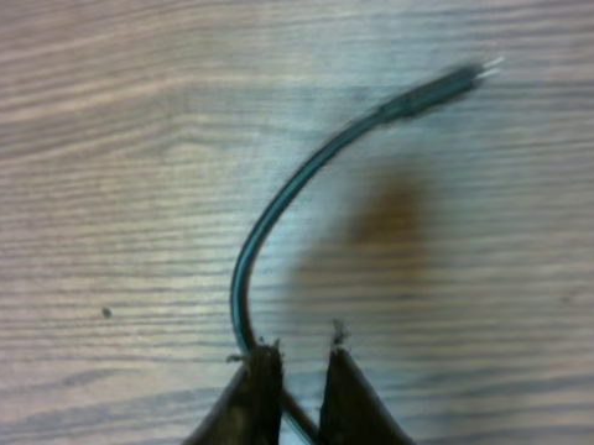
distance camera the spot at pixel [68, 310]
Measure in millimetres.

156 mm

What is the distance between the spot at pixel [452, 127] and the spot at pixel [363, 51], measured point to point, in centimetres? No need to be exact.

4 cm

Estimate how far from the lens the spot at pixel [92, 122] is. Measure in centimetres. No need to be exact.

15 cm

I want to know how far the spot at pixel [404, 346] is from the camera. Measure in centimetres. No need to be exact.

13 cm

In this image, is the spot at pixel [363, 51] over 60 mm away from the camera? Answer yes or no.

yes

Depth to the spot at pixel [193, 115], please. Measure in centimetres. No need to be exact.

14 cm

